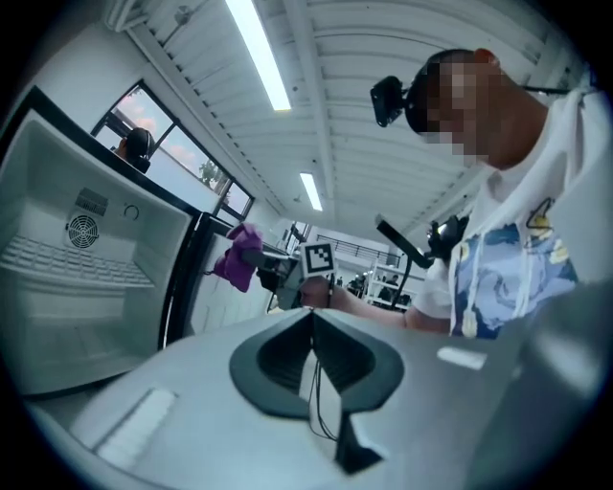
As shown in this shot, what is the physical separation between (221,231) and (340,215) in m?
3.50

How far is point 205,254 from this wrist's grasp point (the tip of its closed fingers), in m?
0.28

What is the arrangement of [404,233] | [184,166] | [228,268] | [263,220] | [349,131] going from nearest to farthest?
[228,268], [349,131], [184,166], [404,233], [263,220]

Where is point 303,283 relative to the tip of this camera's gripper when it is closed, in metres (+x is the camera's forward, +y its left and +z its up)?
(0.147, 0.017, -0.030)

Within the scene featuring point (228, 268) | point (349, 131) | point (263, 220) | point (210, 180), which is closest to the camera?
point (228, 268)

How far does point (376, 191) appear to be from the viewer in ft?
7.60

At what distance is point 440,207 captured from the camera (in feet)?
5.90

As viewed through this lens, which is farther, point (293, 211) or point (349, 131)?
point (293, 211)

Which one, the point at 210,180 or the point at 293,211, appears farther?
the point at 293,211

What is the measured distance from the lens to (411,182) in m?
1.79

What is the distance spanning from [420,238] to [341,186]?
227.0 centimetres

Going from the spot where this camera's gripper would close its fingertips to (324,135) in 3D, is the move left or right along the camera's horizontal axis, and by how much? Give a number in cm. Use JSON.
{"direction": "right", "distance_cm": 17.1}

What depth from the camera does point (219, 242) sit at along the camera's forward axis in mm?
297

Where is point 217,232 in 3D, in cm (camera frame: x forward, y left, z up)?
(29.0, 20.0, 1.4)

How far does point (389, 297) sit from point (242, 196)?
4.39 metres

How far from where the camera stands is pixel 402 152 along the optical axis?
1.42 metres

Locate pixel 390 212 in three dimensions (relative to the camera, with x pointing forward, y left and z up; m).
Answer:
(2.736, -1.703, 0.533)

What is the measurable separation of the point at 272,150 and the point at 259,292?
2.44m

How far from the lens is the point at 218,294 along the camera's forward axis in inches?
12.50

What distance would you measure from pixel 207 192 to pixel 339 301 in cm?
316.6

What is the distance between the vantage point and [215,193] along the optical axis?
2647mm

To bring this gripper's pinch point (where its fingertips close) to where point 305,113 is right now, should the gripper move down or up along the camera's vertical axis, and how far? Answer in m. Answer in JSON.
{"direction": "up", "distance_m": 1.529}

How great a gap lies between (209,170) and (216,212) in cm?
88.8

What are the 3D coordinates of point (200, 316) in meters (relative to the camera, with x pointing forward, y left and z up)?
(0.270, 0.254, -0.184)

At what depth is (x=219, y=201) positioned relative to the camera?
2773mm

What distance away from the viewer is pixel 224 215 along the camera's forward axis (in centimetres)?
298.1

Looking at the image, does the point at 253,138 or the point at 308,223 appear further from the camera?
the point at 308,223
